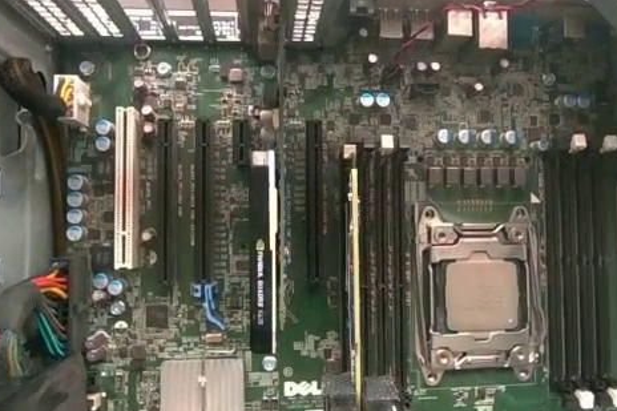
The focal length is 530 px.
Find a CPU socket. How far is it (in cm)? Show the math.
Pixel: (478, 315)
Endpoints: (478, 224), (478, 369)
Apparent span = 369 − 224 = 145 px
True span ≈ 8.3 cm
Depth = focal length × true span ÷ apparent span = 530 × 8.3 ÷ 145 = 30.3 cm
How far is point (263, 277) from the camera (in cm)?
22.7
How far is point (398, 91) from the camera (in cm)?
31.0
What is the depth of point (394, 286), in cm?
30.2
